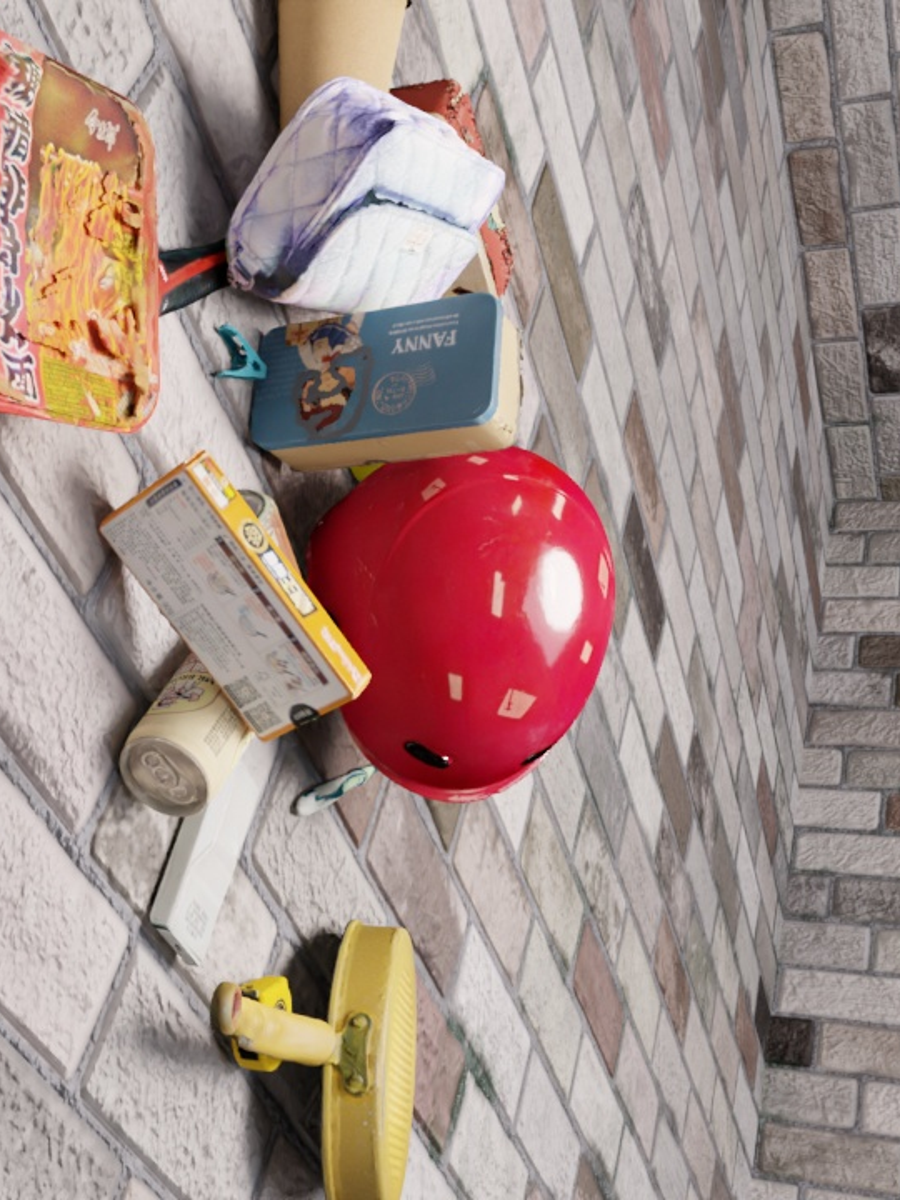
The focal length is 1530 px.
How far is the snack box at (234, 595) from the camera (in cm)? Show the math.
Edge pixels: (151, 484), (326, 715)
Real size ~ 15.5 cm
Size in the image = sqrt((326 - 151)**2 + (715 - 484)**2) = 290 px
Distance = focal length * real size / size in the image = 1530 * 15.5 / 290 = 81.8 cm
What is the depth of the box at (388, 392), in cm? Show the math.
Edge pixels: (220, 372), (516, 331)
Real size ~ 18.7 cm
Size in the image = sqrt((516 - 220)**2 + (372 - 331)**2) = 299 px
Distance = focal length * real size / size in the image = 1530 * 18.7 / 299 = 95.7 cm
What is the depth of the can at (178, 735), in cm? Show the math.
Edge pixels: (224, 692), (141, 804)
Real size ~ 7.9 cm
Size in the image = sqrt((224 - 141)**2 + (804 - 692)**2) = 139 px
Distance = focal length * real size / size in the image = 1530 * 7.9 / 139 = 87.0 cm
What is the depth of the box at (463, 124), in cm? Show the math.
Edge pixels: (431, 80), (497, 295)
Real size ~ 16.2 cm
Size in the image = sqrt((497 - 431)**2 + (295 - 80)**2) = 225 px
Distance = focal length * real size / size in the image = 1530 * 16.2 / 225 = 110.2 cm
